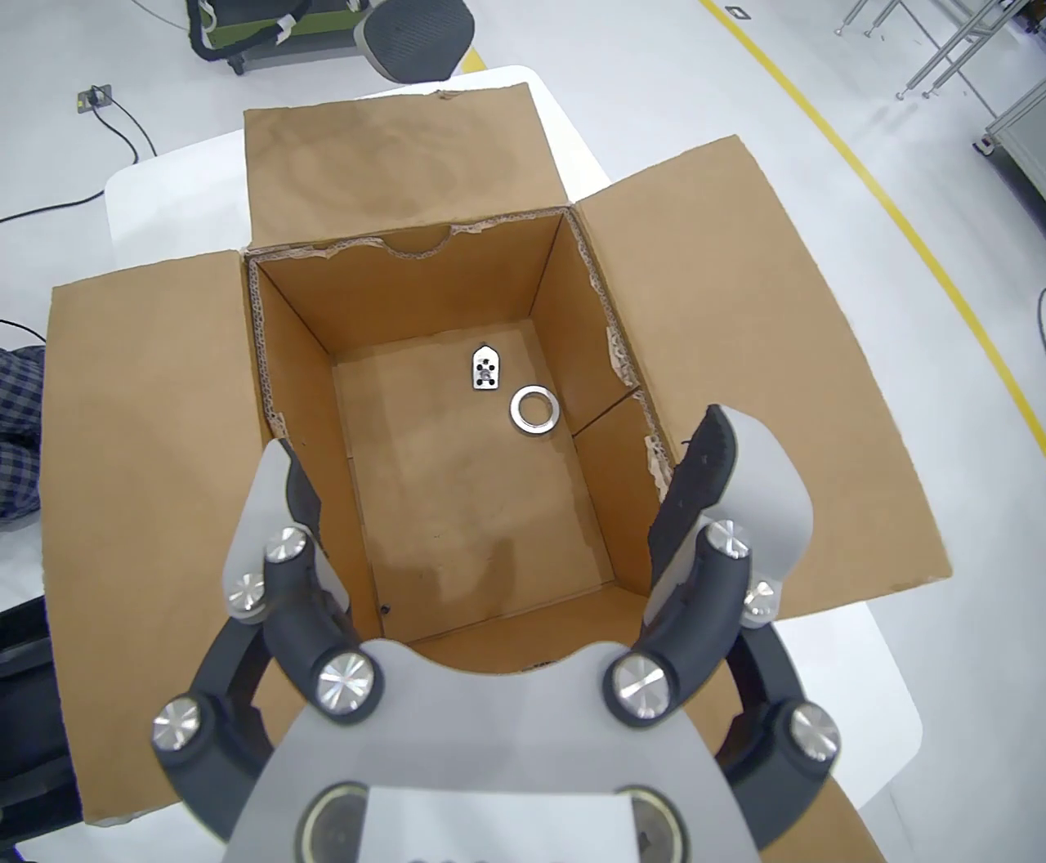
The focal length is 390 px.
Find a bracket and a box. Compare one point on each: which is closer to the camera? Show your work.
Bracket: at (484, 368), depth ≈ 39.2 cm
Box: at (145, 391), depth ≈ 21.4 cm
Depths: 21.4 < 39.2
Closer: box
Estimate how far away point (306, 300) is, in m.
0.306
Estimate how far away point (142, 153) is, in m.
1.124
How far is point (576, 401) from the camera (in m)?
0.367
